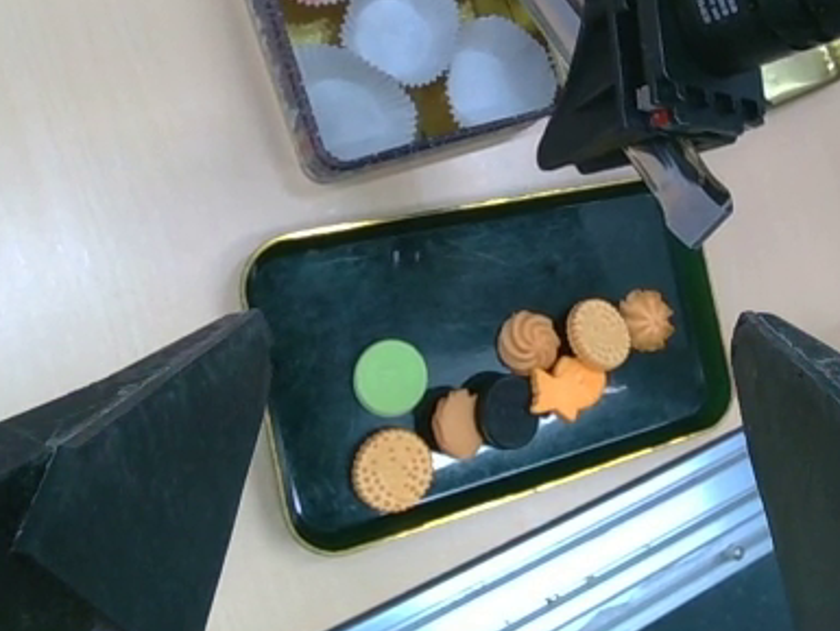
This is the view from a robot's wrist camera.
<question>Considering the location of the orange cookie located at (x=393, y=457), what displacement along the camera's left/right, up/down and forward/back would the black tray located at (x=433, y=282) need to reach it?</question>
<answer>1.9 centimetres left, 10.0 centimetres down, 3.7 centimetres back</answer>
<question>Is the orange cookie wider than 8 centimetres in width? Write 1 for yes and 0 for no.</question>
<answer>0</answer>
